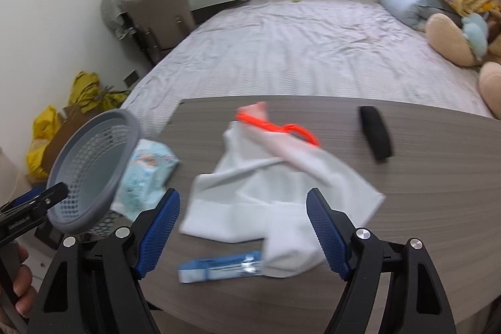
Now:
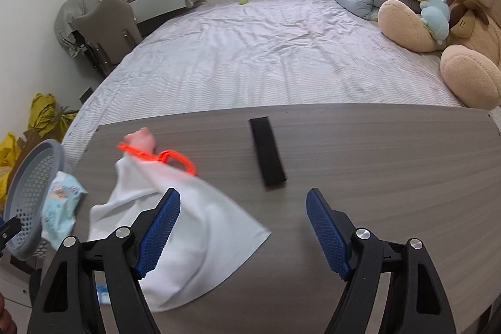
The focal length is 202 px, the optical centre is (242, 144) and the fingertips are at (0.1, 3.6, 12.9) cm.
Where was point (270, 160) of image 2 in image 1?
[383, 139]
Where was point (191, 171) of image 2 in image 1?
[316, 144]
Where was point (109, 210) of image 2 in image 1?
[222, 179]
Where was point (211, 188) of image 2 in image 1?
[335, 160]
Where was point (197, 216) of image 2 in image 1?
[328, 182]
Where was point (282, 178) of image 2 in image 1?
[389, 155]
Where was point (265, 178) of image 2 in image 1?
[375, 154]
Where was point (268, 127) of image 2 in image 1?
[377, 114]
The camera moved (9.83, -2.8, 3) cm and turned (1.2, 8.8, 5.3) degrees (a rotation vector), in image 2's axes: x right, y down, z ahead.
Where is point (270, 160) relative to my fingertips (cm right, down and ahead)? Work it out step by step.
Match in image 1: (383, 139)
Lens distortion: too large to triangulate
Depth ~ 16.9 cm
Right of the camera = (x - centre x) * depth / focal length = (270 - 242) * 16.9 / 202 = 2.3 cm
Down from the camera = (y - centre y) * depth / focal length = (160 - 144) * 16.9 / 202 = 1.3 cm
Offset = (right, down, depth) - fingertips = (2.3, 1.3, 16.9) - (0.1, 3.6, 12.9) = (2.2, -2.3, 4.0) cm
Between the fingers? no
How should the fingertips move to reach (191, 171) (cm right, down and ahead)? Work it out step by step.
Match in image 1: (316, 144)
Lens distortion: small
With the camera's turn undone = (316, 144) rotated by (-1.2, -8.8, -5.3) degrees = (282, 143)
Parallax in x = 282 - 191 = 91 px
Pixels from centre = 282 - 242 = 40 px
Depth = (focal length * move right - pixels from centre * move ahead) / parallax = (202 * 9.83 - 40 * 3) / 91 = (1985.66 - 120) / 91 = 1865.66 / 91 = 20.5 cm
Right of the camera ~ -5.4 cm
Down from the camera ~ 2.8 cm
Offset = (right, down, depth) - fingertips = (-5.4, 2.8, 20.5) - (0.1, 3.6, 12.9) = (-5.5, -0.8, 7.6) cm
Between the fingers? no
